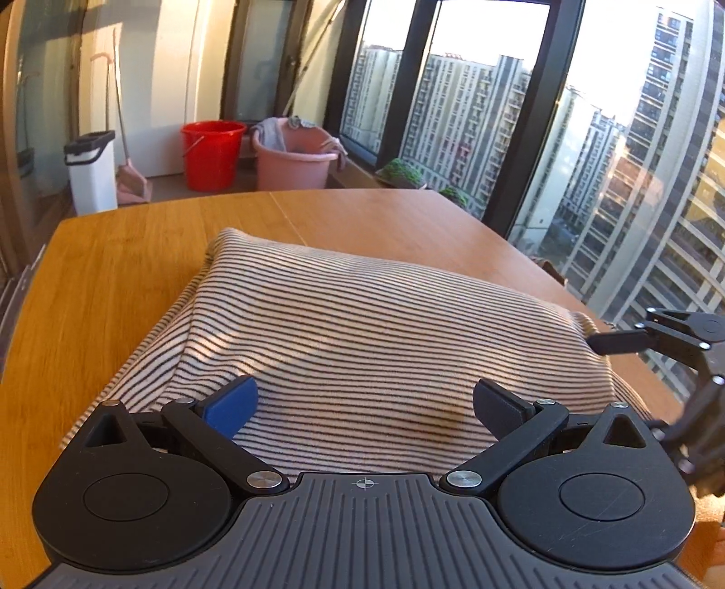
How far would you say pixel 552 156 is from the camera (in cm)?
80.1

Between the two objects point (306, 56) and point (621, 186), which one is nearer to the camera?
point (621, 186)

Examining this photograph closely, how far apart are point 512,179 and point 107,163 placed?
1520 millimetres

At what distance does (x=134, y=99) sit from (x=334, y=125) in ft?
3.974

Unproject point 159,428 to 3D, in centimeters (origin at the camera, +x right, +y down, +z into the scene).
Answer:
(-5.6, 3.5, 7.7)

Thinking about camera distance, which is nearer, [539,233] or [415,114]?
[539,233]

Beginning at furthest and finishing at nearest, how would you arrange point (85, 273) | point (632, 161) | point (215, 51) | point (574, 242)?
point (215, 51) > point (574, 242) > point (632, 161) > point (85, 273)

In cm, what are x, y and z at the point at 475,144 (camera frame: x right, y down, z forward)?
(37.5, -52.9, 103.3)

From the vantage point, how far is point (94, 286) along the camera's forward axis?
20.6 cm

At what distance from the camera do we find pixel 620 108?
591 mm

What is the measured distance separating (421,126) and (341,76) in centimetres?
84.5

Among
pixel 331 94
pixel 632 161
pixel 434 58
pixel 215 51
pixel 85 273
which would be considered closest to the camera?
pixel 85 273

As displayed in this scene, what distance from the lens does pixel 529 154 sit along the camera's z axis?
81.5cm

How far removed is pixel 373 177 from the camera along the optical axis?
55.80 inches

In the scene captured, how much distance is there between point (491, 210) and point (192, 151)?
132.1 centimetres

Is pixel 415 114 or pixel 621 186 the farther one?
pixel 415 114

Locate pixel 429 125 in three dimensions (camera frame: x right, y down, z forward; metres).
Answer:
(0.255, -0.694, 1.216)

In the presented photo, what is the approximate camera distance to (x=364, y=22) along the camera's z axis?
1.450m

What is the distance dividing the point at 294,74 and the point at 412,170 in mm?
1030

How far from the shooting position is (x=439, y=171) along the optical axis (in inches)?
48.22

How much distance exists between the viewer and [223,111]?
158.5 cm

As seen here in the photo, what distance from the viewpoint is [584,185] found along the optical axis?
761mm

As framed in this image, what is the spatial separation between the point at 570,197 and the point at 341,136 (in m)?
1.491
